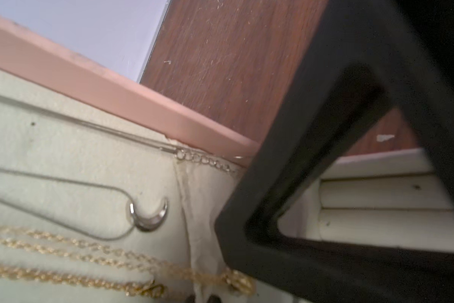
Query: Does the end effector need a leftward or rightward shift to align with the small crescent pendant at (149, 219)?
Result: left
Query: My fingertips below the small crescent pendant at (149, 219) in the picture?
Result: yes
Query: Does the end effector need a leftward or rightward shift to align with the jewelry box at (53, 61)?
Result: left
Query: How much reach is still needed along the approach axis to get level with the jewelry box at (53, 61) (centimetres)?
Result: about 1.8 centimetres
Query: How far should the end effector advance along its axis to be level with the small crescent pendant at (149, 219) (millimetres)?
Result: about 13 millimetres
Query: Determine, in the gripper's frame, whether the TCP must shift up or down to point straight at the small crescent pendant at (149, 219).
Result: up
